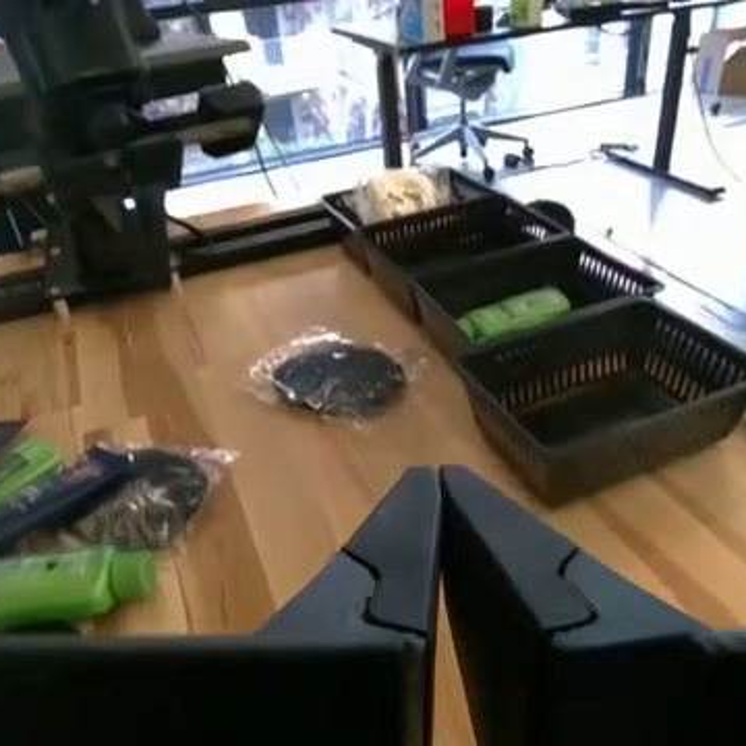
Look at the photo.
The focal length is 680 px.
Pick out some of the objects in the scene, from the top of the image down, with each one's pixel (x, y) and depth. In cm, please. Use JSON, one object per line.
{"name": "office chair", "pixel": [467, 73], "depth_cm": 323.3}
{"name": "black plastic basket", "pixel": [338, 206], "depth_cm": 69.1}
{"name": "black item in plastic", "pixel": [405, 249], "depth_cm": 62.3}
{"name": "black plastic basket", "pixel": [589, 278], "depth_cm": 53.9}
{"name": "green bottle", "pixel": [531, 309], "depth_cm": 51.2}
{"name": "black item in plastic", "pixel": [340, 380], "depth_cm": 49.2}
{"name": "black item in plastic", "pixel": [164, 490], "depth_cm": 40.2}

